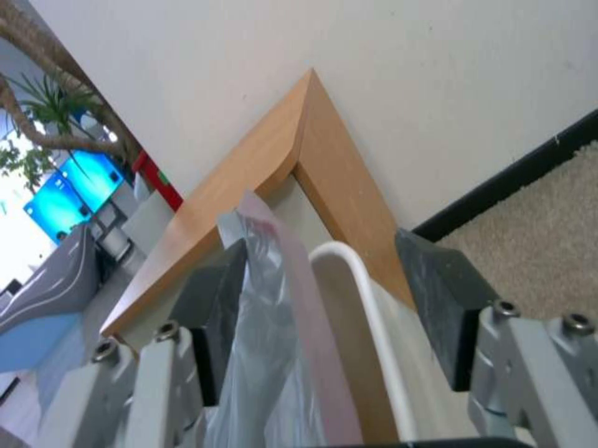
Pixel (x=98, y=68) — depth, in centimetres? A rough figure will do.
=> Around 66 centimetres.
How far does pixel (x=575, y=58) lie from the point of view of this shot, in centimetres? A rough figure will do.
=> Around 57 centimetres.
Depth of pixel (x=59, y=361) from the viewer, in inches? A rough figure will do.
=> Around 162 inches.
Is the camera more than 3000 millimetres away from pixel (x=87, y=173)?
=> Yes.
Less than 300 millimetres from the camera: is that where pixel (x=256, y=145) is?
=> No.
